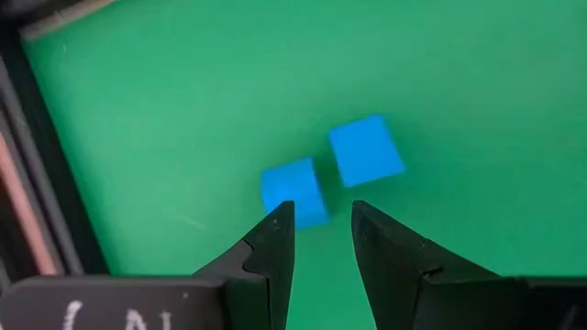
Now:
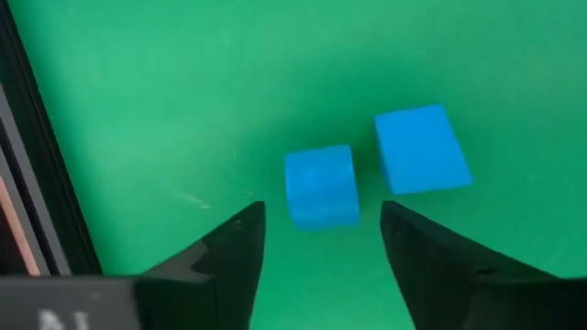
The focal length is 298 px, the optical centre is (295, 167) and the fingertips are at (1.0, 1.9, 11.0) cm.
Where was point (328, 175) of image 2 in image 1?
[295, 182]
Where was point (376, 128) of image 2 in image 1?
[330, 141]
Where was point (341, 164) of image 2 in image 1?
[305, 172]
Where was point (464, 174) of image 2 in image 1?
[398, 164]
